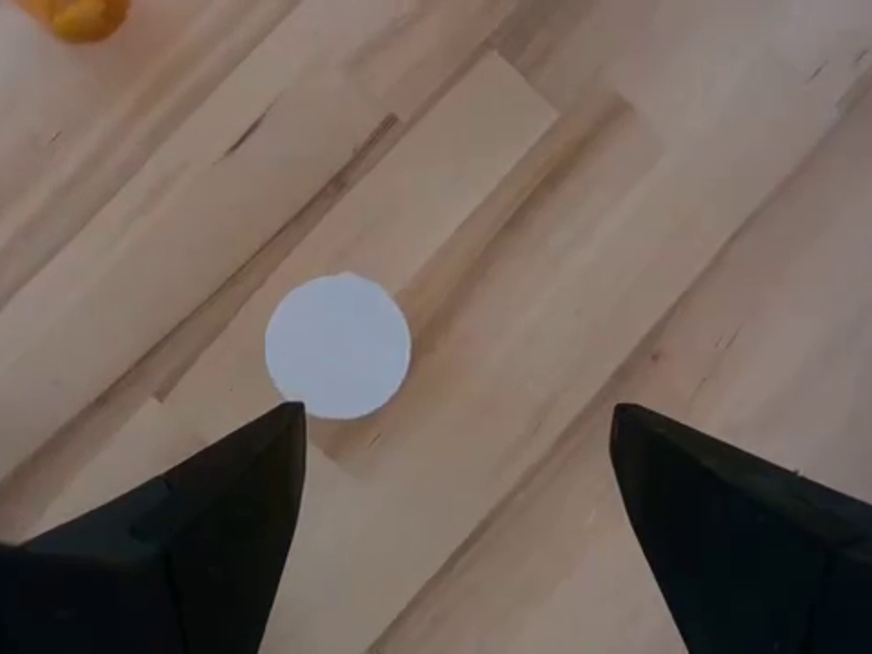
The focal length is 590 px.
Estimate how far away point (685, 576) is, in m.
0.08
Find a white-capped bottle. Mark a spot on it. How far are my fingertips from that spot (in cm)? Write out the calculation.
Where the fingertips would meet: at (469, 435), depth ≈ 11.0 cm
White-capped bottle: at (338, 346), depth ≈ 18.5 cm
Forward = object depth − fingertip depth = 18.5 − 11.0 = 7.5 cm
Right of the fingertips ≈ -3.4 cm
Down from the fingertips ≈ -1.5 cm
Distance = √(forward² + right² + down²) = √(7.5² + (-3.4)² + (-1.5)²) = 8.4 cm
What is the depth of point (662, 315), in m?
0.26
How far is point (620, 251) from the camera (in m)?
0.26
